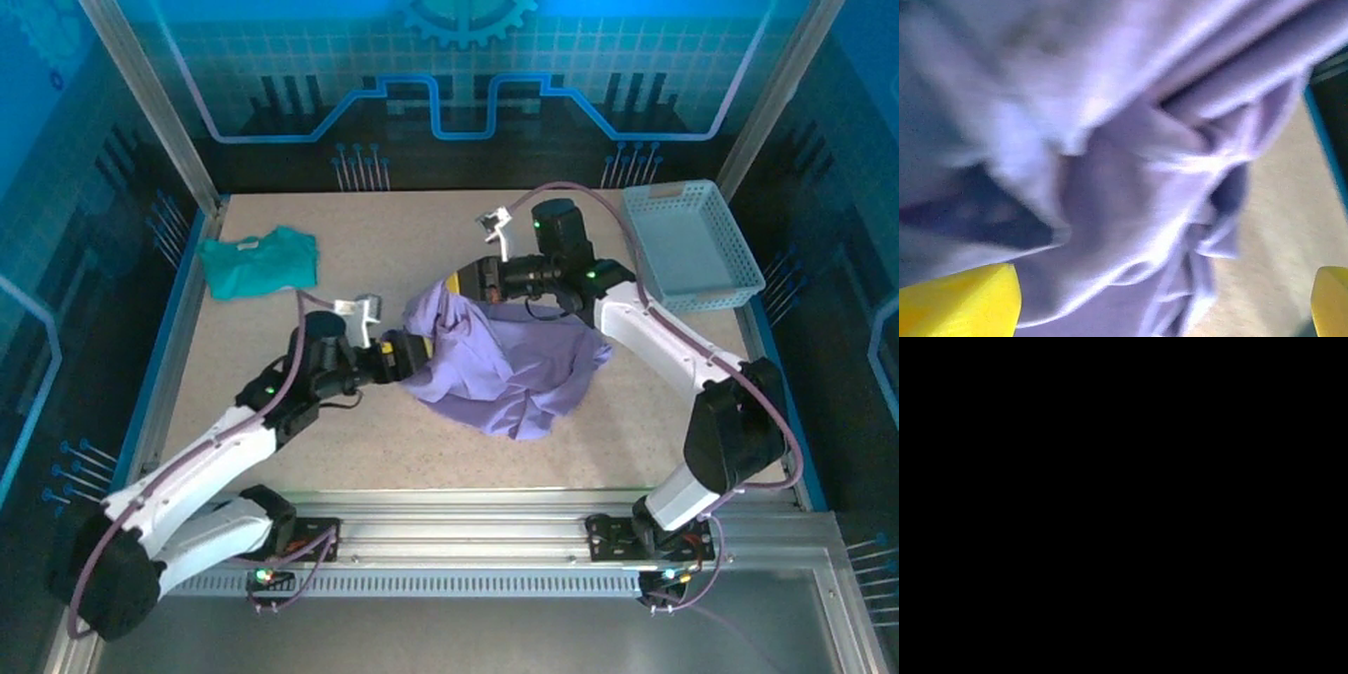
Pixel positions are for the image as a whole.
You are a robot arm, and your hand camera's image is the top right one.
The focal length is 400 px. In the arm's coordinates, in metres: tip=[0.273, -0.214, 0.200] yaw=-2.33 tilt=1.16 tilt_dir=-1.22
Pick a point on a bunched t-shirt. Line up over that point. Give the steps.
Bunched t-shirt: pixel (1110, 131)
Where the gripper would land: (919, 318)
Offset right in the image ~ 0.003 m
Offset up in the image ~ 0.055 m
Image right, in the arm's axes = (cos(yaw), sin(yaw)) = (cos(-2.33), sin(-2.33)) = (-0.688, -0.725)
Image up, in the arm's axes = (-sin(yaw), cos(yaw)) = (0.725, -0.688)
Move = offset right * image right + offset up * image up = 0.003 * (-0.688, -0.725) + 0.055 * (0.725, -0.688) = (0.038, -0.040) m
Target = tip + move = (0.273, -0.214) + (0.038, -0.040) = (0.311, -0.254) m
Distance to move = sqrt(0.038**2 + (-0.040)**2) = 0.055 m
Already lined up (within 0.02 m)? 0.055 >= 0.02, so no
